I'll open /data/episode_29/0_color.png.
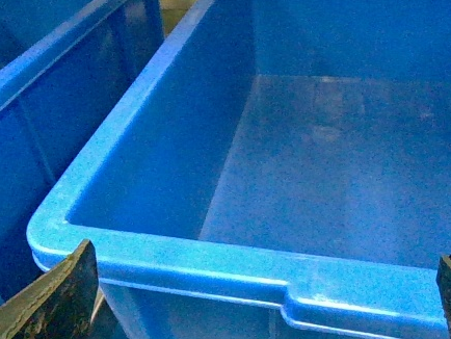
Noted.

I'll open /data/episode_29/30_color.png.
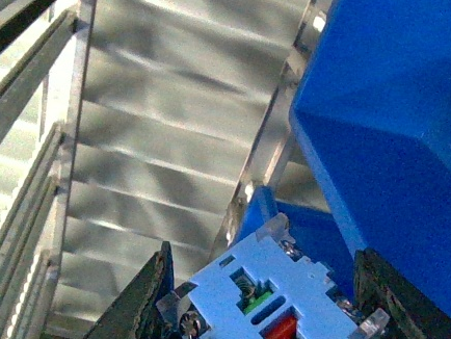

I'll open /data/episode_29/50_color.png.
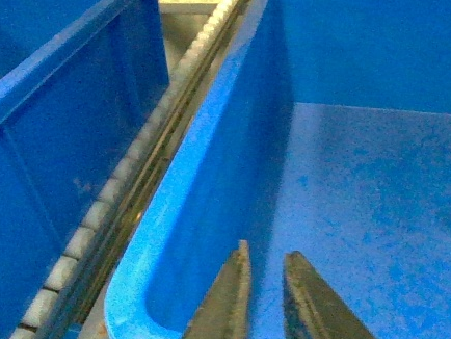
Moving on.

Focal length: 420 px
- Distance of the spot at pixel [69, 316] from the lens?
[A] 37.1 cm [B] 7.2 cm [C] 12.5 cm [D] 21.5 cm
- A
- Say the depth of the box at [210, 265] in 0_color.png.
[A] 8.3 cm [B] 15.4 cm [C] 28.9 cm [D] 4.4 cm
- B
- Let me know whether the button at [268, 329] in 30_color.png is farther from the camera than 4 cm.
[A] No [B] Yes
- B
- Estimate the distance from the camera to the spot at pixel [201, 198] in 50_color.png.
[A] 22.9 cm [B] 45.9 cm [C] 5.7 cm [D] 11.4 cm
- A
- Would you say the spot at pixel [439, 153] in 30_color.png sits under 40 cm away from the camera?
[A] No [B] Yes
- A
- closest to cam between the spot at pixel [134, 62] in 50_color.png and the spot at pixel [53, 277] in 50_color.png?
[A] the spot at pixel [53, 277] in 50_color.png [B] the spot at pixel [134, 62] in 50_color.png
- A
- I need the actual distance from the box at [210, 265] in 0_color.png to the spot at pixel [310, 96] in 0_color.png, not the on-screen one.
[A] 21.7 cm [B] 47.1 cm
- B
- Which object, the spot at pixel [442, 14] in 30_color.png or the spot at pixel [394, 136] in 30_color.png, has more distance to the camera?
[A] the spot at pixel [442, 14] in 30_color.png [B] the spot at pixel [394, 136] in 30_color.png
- B
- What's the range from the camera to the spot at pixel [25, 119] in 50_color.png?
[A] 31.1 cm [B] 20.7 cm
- A
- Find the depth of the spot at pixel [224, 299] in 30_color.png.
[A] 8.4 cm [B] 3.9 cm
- A
